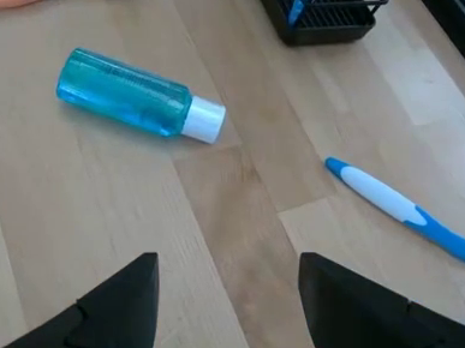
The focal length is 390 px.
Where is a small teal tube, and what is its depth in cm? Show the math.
Location: (112, 88)
Opposite edges: (62, 71), (219, 128)
Span in pixels = √((219 − 62)² + (128 − 71)²) = 167 px
True span ≈ 8.9 cm
Distance from the camera = focal length × true span ÷ span in pixels = 390 × 8.9 ÷ 167 = 20.8 cm
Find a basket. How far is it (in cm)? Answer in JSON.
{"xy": [337, 19], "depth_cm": 28.2}
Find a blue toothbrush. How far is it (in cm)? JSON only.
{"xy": [371, 189], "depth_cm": 23.9}
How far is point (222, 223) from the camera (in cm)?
21.2
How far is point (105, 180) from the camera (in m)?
0.205
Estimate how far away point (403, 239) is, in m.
0.239
